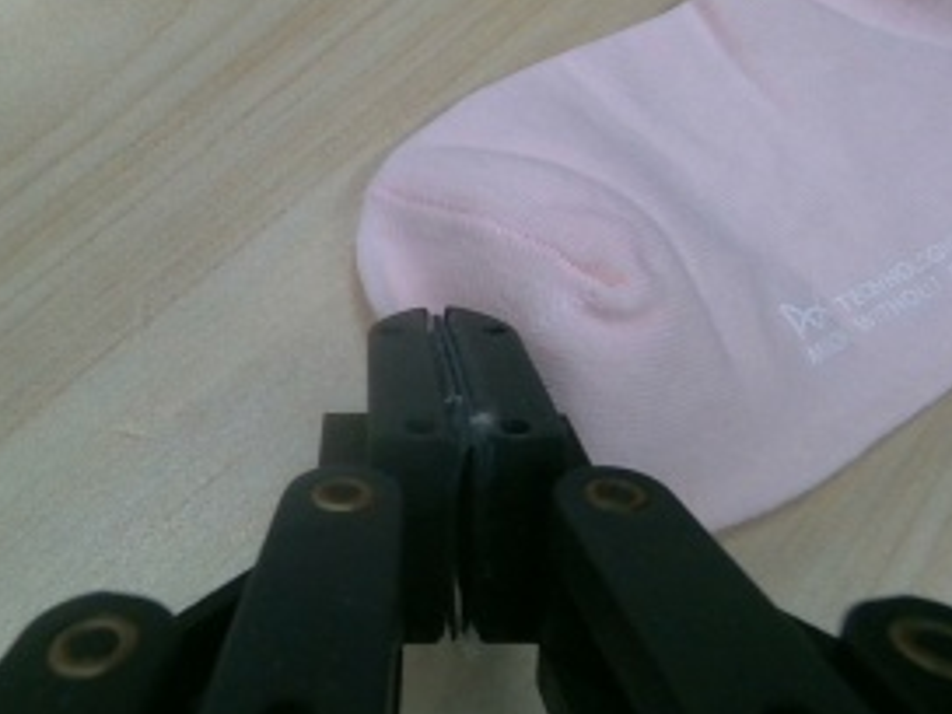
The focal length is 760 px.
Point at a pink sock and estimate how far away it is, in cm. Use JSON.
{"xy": [768, 204], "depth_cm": 11.9}
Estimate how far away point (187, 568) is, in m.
0.11
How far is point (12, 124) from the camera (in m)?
0.13
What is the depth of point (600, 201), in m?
0.11
